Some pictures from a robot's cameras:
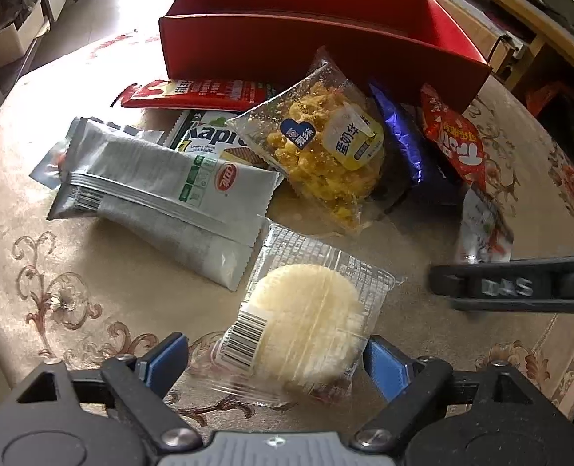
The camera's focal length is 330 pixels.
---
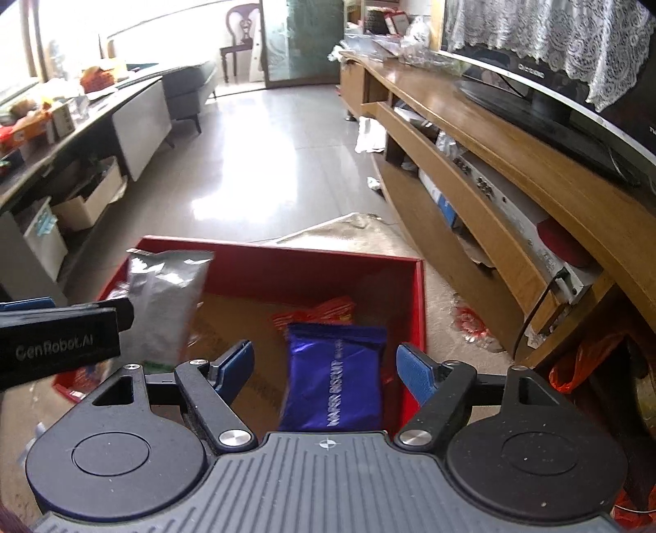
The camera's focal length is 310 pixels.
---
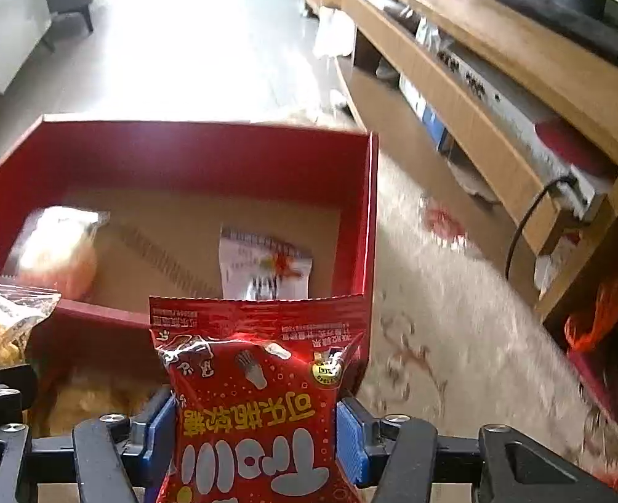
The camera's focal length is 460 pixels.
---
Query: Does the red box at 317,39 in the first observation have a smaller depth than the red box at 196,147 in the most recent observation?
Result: yes
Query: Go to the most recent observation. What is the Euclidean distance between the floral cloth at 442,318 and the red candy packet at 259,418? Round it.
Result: 8 inches
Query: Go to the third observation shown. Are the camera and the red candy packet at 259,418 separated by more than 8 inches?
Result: no
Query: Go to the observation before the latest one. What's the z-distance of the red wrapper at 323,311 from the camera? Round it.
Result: 11 inches
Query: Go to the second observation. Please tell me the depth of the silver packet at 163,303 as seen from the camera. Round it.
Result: 7 inches
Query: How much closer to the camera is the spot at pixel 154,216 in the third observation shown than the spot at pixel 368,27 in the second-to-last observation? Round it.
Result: 28 inches
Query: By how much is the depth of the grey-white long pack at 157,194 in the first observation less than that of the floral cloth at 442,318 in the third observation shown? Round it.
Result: 5 inches
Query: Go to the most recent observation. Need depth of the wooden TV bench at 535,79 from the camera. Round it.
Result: 14 inches
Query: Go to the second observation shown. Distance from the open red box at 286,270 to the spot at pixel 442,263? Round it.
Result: 15 inches
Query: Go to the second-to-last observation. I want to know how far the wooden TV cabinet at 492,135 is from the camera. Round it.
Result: 14 inches
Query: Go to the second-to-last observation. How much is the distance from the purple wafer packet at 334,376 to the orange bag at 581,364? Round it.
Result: 12 inches
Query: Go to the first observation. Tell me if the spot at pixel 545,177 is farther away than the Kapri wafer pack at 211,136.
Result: yes
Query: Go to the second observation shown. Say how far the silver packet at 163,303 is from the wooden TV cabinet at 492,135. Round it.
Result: 18 inches
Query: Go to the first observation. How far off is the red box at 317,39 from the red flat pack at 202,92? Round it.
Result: 4 inches
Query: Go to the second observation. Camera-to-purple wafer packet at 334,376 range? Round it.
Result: 8 inches
